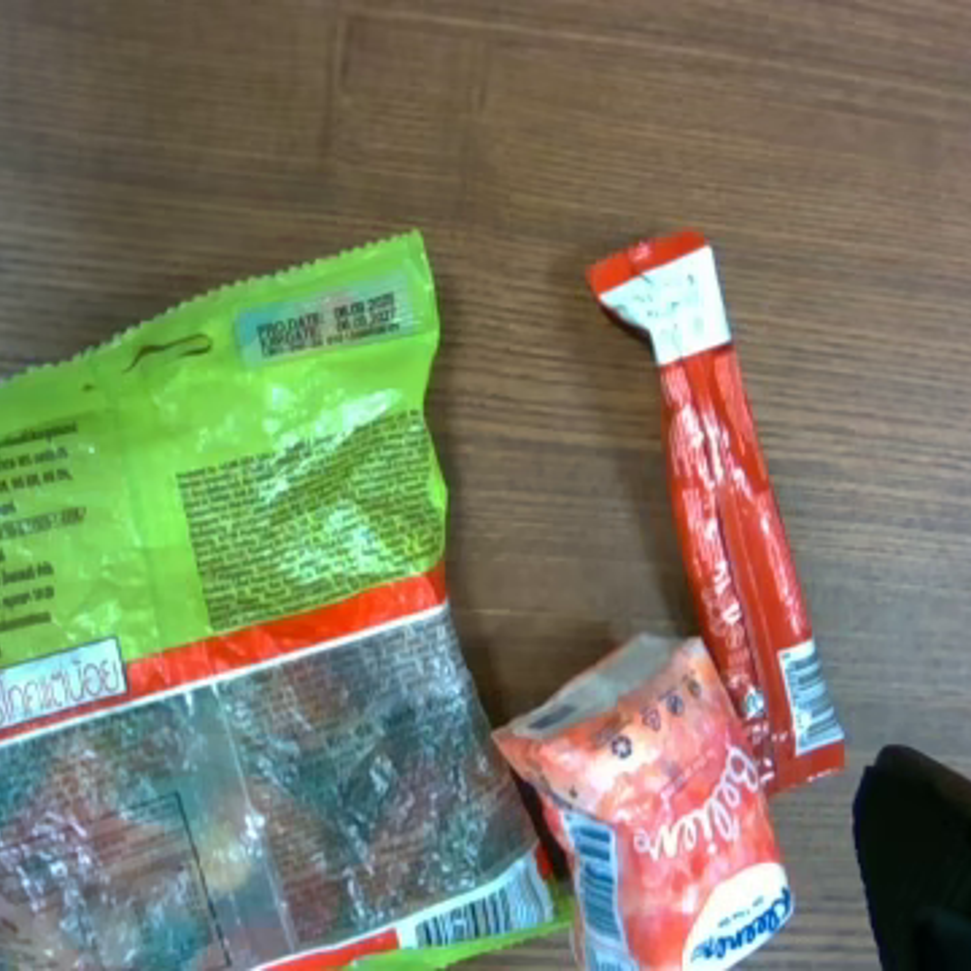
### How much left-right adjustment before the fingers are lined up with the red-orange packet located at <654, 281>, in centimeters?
5.8 right

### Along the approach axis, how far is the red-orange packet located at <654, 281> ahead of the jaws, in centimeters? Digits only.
15.1

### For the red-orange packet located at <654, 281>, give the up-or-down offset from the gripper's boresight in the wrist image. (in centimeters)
2.2 up

